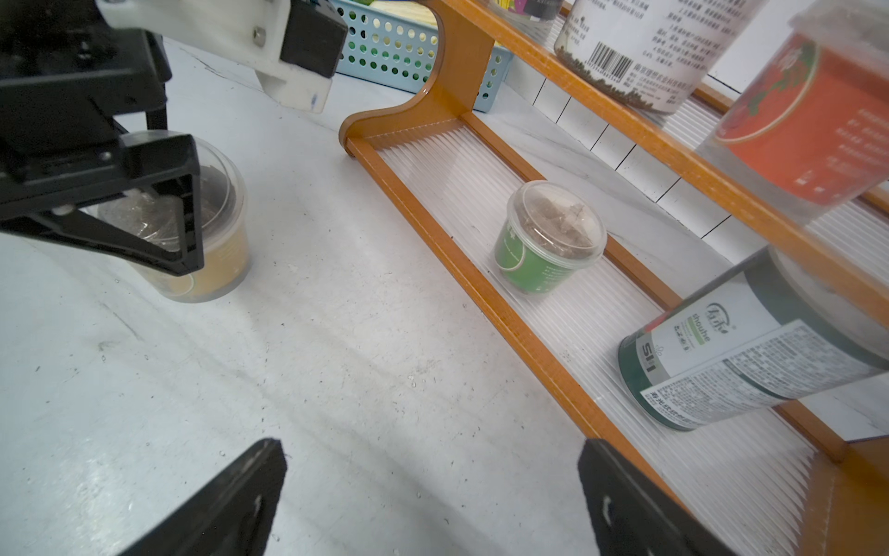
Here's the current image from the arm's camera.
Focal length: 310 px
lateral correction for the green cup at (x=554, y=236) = Right.
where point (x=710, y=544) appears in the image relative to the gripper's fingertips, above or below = Below.
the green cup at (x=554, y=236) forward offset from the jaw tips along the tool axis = 6.1 in.
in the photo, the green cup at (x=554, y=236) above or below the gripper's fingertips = Above.
